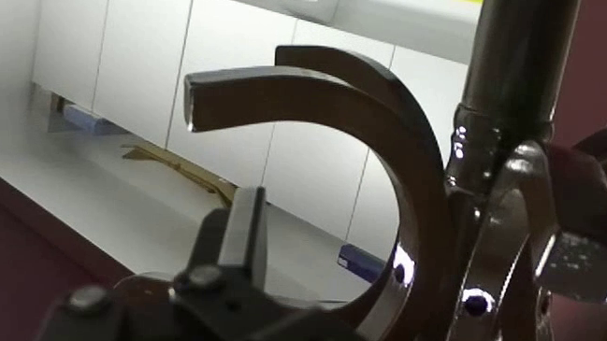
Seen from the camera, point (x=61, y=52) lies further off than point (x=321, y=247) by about 71 centimetres.
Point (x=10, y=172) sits 328 centimetres from the camera.
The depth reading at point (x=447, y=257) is 28 centimetres.
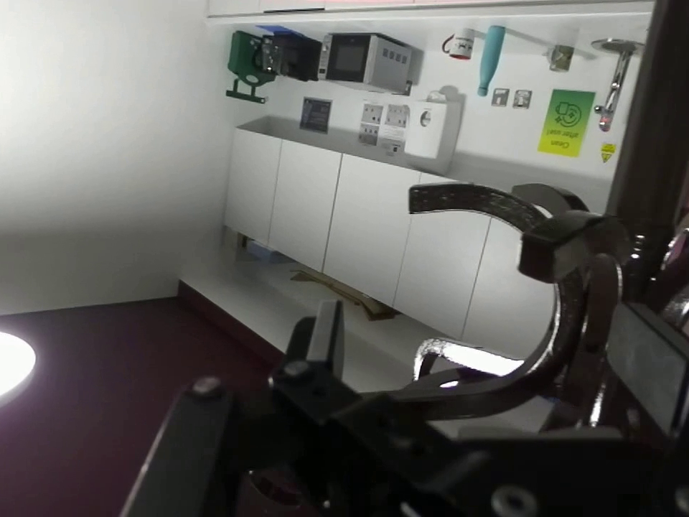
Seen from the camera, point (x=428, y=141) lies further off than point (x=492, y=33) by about 71 centimetres.
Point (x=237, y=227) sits 362 centimetres from the camera.
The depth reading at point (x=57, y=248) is 315 centimetres.
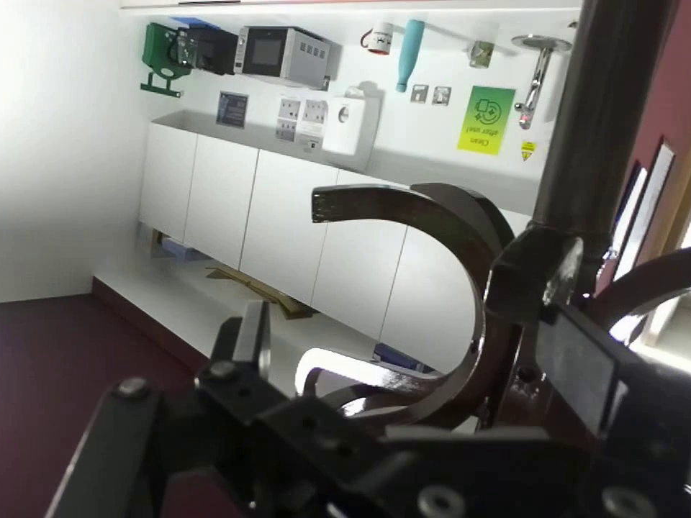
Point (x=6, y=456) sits 183 centimetres from the camera.
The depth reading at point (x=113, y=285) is 325 centimetres.
